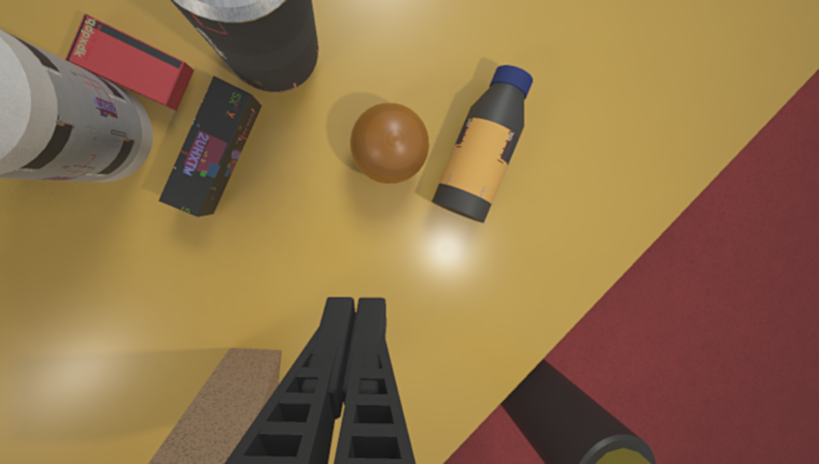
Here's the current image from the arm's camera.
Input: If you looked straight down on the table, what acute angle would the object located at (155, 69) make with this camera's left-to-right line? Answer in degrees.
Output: 25°
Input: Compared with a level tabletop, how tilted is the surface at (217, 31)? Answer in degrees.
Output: 90°
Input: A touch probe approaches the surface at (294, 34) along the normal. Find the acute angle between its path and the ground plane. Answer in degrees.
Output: 0°
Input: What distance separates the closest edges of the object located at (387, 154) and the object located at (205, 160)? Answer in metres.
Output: 0.07 metres
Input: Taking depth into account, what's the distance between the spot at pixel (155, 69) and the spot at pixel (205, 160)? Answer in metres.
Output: 0.07 metres
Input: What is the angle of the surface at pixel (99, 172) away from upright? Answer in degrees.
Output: 0°
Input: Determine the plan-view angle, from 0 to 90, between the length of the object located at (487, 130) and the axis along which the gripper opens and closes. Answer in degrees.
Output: 68°
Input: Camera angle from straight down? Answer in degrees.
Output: 12°
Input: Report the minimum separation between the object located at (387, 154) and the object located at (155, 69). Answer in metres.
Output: 0.12 metres
